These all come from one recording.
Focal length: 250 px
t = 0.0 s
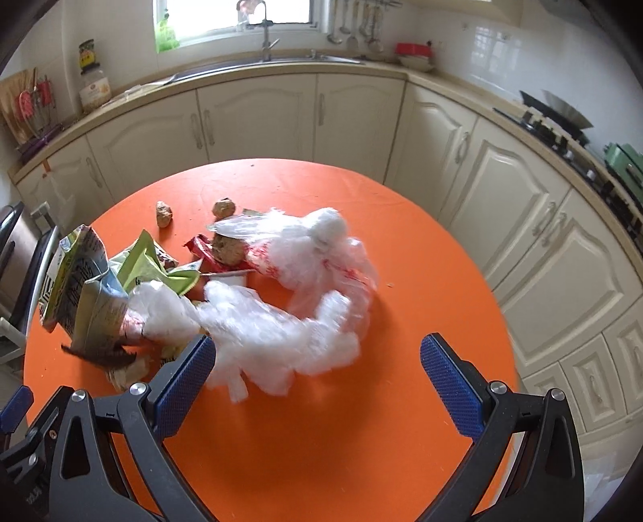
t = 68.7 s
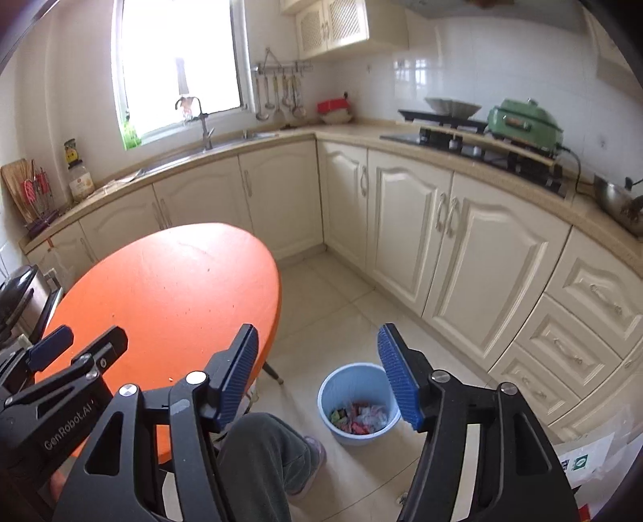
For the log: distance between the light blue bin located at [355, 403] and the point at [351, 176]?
Straight line: 99.5 centimetres.
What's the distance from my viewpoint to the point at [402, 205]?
The point at [402, 205] sits about 92.1 centimetres away.
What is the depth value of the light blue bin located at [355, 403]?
The camera is 81.2 centimetres from the light blue bin located at [355, 403].
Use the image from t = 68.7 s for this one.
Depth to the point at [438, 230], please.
Approximately 80.7 centimetres.
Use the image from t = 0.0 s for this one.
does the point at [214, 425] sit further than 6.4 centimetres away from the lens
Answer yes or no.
Yes.
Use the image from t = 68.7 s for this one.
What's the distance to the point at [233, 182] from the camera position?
Somewhere near 114.5 centimetres.
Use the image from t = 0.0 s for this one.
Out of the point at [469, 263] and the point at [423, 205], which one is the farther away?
Probably the point at [423, 205].
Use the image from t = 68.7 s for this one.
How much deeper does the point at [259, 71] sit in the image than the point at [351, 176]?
Depth difference is 21.4 centimetres.
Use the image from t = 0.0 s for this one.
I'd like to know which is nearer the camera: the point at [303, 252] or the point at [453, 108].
That would be the point at [303, 252].
